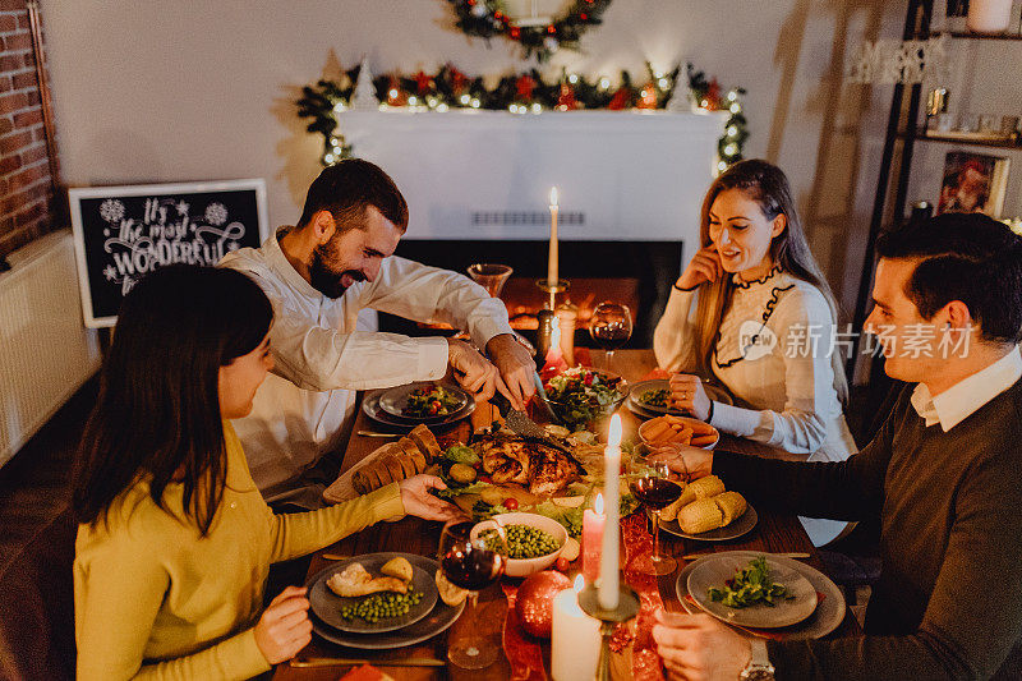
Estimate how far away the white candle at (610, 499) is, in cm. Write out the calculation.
Edge pixels: (611, 416), (608, 610)
Real span ≈ 23.2 cm
Span in the image = sqrt((611 - 608)^2 + (610 - 416)^2) = 194 px
Focal length ≈ 860 px
Distance = focal length * real span / span in the image = 860 * 23.2 / 194 = 102.8 cm
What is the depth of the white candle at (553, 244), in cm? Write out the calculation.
Edge pixels: (553, 187), (553, 287)
Real span ≈ 26.9 cm
Span in the image = 287 - 187 = 100 px
Distance = focal length * real span / span in the image = 860 * 26.9 / 100 = 231.3 cm
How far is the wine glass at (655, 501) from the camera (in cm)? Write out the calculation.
Edge pixels: (657, 462), (656, 576)
Real span ≈ 19.1 cm
Span in the image = sqrt((657 - 656)^2 + (576 - 462)^2) = 114 px
Distance = focal length * real span / span in the image = 860 * 19.1 / 114 = 144.1 cm
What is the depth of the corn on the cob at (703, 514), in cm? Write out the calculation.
Edge pixels: (678, 524), (721, 510)
Real span ≈ 8.0 cm
Span in the image = sqrt((721 - 678)^2 + (524 - 510)^2) = 45 px
Distance = focal length * real span / span in the image = 860 * 8.0 / 45 = 152.9 cm
